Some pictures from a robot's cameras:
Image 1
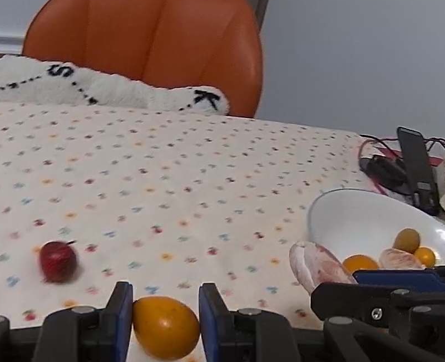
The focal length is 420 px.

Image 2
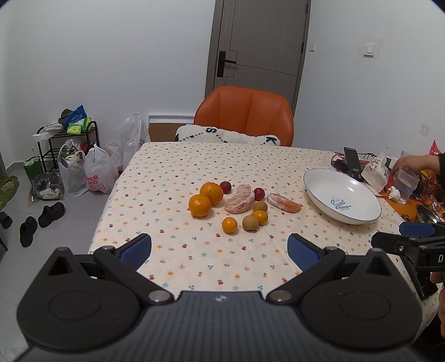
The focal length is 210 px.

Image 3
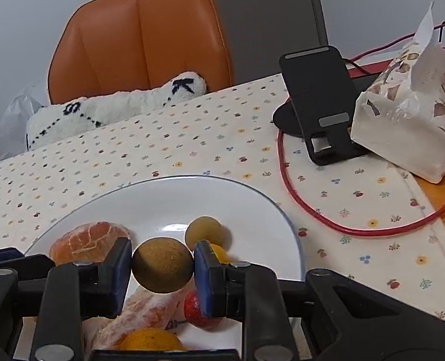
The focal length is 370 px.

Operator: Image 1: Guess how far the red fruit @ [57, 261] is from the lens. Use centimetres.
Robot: 23.2
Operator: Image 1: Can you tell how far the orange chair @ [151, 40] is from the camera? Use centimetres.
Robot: 81.4
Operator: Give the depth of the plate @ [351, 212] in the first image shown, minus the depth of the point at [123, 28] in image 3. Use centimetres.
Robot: -40.9
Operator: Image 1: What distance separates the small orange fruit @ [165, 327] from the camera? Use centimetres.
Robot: 13.6
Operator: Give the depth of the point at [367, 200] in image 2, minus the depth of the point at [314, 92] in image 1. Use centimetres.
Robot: -110.1
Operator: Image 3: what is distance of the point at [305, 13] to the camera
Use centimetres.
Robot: 162.7
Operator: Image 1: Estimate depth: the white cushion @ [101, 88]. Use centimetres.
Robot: 71.5
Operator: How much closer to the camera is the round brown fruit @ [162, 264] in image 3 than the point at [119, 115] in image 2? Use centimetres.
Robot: 151.5
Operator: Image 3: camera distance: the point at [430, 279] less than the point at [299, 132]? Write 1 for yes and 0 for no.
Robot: 1
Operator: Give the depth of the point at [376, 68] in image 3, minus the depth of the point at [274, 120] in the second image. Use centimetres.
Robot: -47.2
